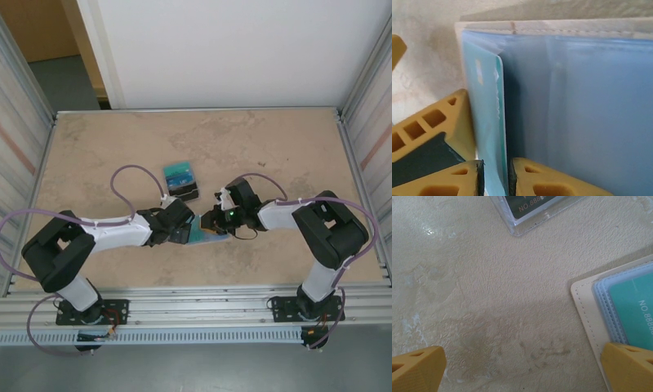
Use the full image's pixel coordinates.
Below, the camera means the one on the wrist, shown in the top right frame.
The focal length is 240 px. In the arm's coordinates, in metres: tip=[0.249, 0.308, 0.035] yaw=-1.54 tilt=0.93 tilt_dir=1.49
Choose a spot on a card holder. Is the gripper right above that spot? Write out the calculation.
Card holder: pixel (593, 122)
Spot straight below the gripper: (534, 149)
Gap right in the picture ≈ 0.025 m
Gap up in the picture ≈ 0.026 m
Picture right, in the arm's axes = (cos(yaw), sin(yaw)) = (cos(-1.54), sin(-1.54)) = (0.031, -1.000)
Picture up, in the arm's axes = (-sin(yaw), cos(yaw)) = (1.000, 0.031)
Move = gap right × picture right + gap up × picture up = 0.025 × (0.031, -1.000) + 0.026 × (1.000, 0.031) = (0.027, -0.024) m
Target = tip + move = (0.249, 0.308) + (0.027, -0.024) = (0.276, 0.284) m
Length of the move = √(0.027² + (-0.024)²) = 0.036 m
Lined up (within 0.02 m)? 0.036 ≥ 0.02, so no
